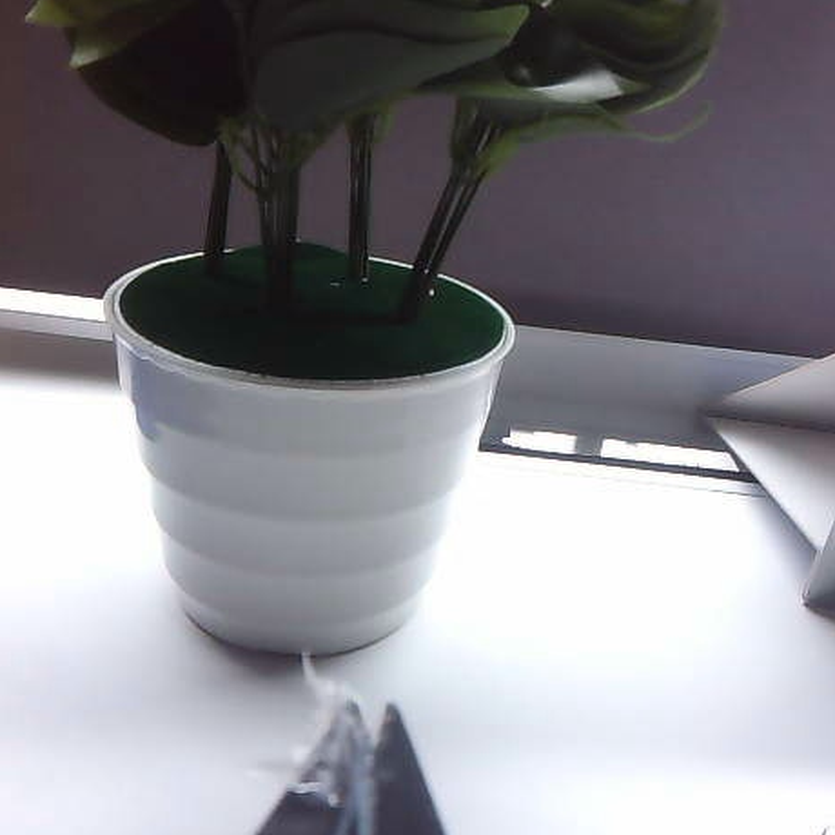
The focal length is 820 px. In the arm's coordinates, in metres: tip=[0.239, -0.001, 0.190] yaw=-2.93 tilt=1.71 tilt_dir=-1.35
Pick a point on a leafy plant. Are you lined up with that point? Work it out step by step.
Leafy plant: at (378, 51)
Where the gripper would land if it went straight down: below the picture
Error right in the picture ≈ -0.016 m
Error up in the picture ≈ 0.155 m
Picture right, in the arm's axes = (cos(yaw), sin(yaw)) = (cos(-2.93), sin(-2.93)) = (-0.978, -0.210)
Picture up, in the arm's axes = (-sin(yaw), cos(yaw)) = (0.210, -0.978)
Move = error right × picture right + error up × picture up = -0.016 × (-0.978, -0.210) + 0.155 × (0.210, -0.978) = (0.048, -0.148) m
Target = tip + move = (0.239, -0.001) + (0.048, -0.148) = (0.287, -0.149) m
Length of the move = √(0.048² + (-0.148)²) = 0.156 m
Lined up (within 0.02 m)? 0.156 ≥ 0.02, so no
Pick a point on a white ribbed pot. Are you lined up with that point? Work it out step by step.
White ribbed pot: at (307, 485)
Where the gripper would land if it went straight down: below the picture
Error right in the picture ≈ -0.036 m
Error up in the picture ≈ 0.185 m
Picture right, in the arm's axes = (cos(yaw), sin(yaw)) = (cos(-2.93), sin(-2.93)) = (-0.978, -0.210)
Picture up, in the arm's axes = (-sin(yaw), cos(yaw)) = (0.210, -0.978)
Move = error right × picture right + error up × picture up = -0.036 × (-0.978, -0.210) + 0.185 × (0.210, -0.978) = (0.074, -0.173) m
Target = tip + move = (0.239, -0.001) + (0.074, -0.173) = (0.313, -0.174) m
Length of the move = √(0.074² + (-0.173)²) = 0.188 m
Lined up (within 0.02 m)? 0.188 ≥ 0.02, so no
